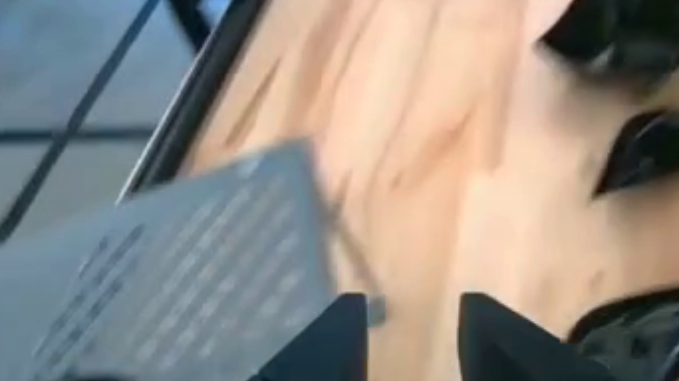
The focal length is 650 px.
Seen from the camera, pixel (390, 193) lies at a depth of 16.5 inches.
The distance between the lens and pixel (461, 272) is 14.2 inches.
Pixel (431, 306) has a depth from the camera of 14.0 inches.
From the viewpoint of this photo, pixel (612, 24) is 16.2 inches away.
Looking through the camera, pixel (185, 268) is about 9.6 inches away.
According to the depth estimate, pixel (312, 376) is 2.9 inches from the camera.
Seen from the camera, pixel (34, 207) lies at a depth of 80.9 inches.
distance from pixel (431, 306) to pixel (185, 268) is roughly 6.3 inches
